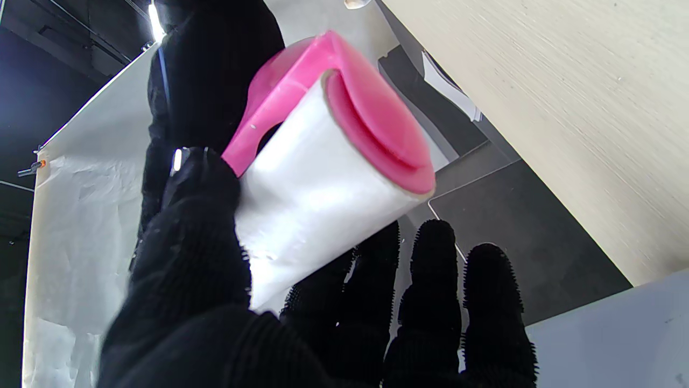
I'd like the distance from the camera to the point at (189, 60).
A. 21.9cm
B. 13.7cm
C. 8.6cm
B
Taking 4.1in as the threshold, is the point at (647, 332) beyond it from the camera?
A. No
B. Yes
B
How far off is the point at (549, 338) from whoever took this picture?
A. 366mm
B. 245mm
B
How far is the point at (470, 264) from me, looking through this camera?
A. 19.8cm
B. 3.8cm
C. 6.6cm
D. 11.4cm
D
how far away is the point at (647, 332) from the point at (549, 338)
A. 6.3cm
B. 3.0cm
A
